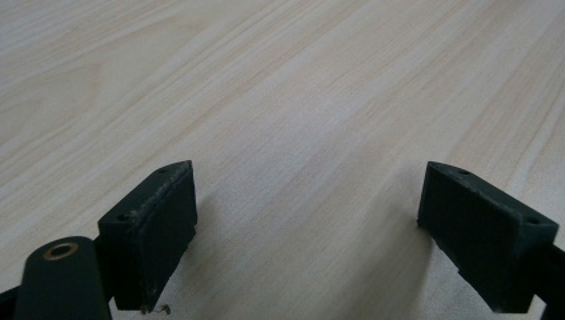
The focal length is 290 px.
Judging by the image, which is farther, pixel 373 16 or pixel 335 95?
pixel 373 16

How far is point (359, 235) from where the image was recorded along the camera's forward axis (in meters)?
0.10

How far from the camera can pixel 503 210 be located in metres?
0.06

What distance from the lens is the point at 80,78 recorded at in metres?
0.14

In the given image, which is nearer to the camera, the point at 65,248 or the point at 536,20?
the point at 65,248

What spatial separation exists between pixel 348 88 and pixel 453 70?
0.178ft

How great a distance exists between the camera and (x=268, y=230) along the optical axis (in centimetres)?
10.5

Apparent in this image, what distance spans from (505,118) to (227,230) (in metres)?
0.13

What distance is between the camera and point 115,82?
13.7 cm

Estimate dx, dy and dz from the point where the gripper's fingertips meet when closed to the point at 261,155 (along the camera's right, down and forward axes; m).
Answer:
(-0.018, -0.009, 0.005)

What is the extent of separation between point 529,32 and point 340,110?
11.7 cm

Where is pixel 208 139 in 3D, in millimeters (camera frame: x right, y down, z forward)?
(-31, -9, 122)

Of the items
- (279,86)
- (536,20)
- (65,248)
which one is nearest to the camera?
(65,248)

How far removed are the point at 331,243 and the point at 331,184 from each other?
0.02 metres

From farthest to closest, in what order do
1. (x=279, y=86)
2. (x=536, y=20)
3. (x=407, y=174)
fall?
(x=536, y=20)
(x=279, y=86)
(x=407, y=174)

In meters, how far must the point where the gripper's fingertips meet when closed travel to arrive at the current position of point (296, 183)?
0.004

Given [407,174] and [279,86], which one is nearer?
[407,174]

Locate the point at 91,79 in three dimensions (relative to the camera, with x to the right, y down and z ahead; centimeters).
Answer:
(-9.2, -3.9, 13.7)

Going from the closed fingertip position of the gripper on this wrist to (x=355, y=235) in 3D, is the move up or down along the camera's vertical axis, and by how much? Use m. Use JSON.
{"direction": "down", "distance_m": 0.020}

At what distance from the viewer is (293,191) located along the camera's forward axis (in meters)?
0.11

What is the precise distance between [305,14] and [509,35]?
10.9 cm

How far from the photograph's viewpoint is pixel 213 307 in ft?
0.31

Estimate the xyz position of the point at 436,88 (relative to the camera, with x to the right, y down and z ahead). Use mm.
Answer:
(72, -34, 135)

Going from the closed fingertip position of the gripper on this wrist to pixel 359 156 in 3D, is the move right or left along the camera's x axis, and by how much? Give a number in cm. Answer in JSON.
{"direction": "right", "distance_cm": 2.2}

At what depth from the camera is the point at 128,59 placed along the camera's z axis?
14.4cm

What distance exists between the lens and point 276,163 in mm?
117

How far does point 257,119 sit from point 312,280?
69 millimetres
